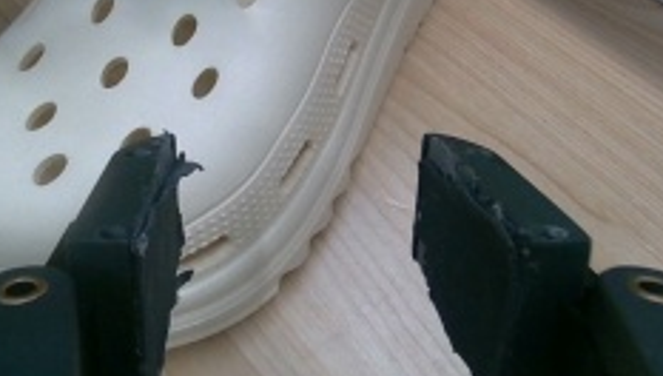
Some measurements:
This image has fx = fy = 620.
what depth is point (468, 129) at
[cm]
Roughly 22.7 centimeters from the viewpoint.
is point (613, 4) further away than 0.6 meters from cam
no
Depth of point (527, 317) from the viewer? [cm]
Depth: 7.6 centimeters.
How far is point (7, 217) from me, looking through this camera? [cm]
Depth: 15.2 centimeters.
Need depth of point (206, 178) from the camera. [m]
Roughly 0.159 meters from the viewpoint.
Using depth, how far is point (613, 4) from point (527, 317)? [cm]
Best guess: 22.1 centimeters.
